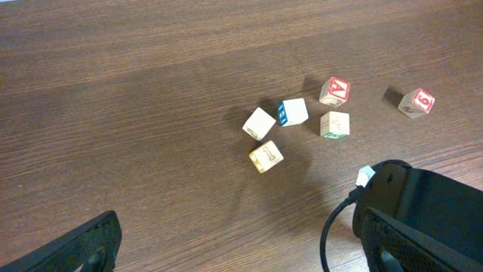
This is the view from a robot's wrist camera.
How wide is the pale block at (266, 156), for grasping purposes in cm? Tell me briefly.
Looks like 3.6 centimetres.
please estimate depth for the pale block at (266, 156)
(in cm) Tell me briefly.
31.5 centimetres from the camera.
